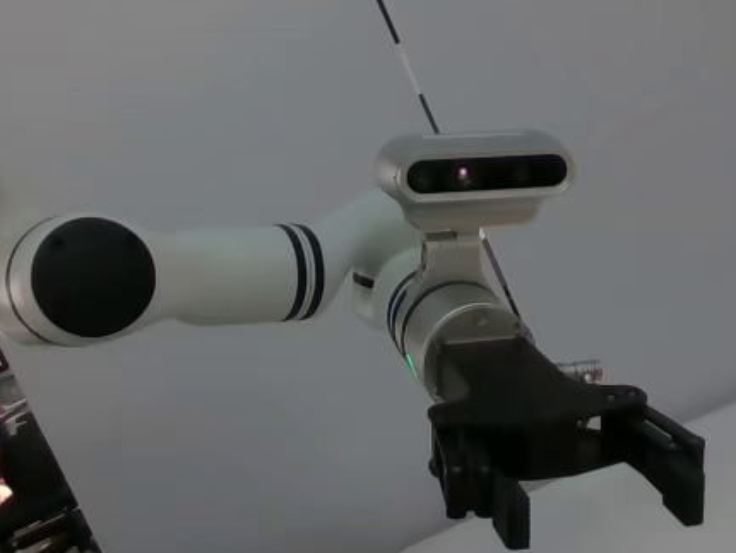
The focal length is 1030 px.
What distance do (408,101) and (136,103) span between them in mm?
217

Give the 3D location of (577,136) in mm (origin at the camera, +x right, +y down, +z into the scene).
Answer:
(173, -116, 846)

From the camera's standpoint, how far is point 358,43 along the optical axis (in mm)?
835

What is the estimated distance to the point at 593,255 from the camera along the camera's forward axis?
85.7 centimetres

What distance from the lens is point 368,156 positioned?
846 millimetres

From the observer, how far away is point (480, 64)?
838mm

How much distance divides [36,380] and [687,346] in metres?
0.536

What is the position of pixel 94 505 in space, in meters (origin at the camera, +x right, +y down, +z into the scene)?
(-0.222, 0.187, 0.863)

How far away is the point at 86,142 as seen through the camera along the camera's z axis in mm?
834

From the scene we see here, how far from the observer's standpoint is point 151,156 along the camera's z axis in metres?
0.838

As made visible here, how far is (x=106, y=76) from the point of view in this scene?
830 millimetres

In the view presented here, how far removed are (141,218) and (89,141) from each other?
0.072 metres

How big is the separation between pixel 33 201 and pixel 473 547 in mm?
440

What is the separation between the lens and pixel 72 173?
836 mm

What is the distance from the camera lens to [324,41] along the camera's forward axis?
0.834m

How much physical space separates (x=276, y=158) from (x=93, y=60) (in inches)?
6.33

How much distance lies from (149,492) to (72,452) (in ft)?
0.228

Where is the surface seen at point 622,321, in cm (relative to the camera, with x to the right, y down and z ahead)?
(21.3, 3.7, 86.4)
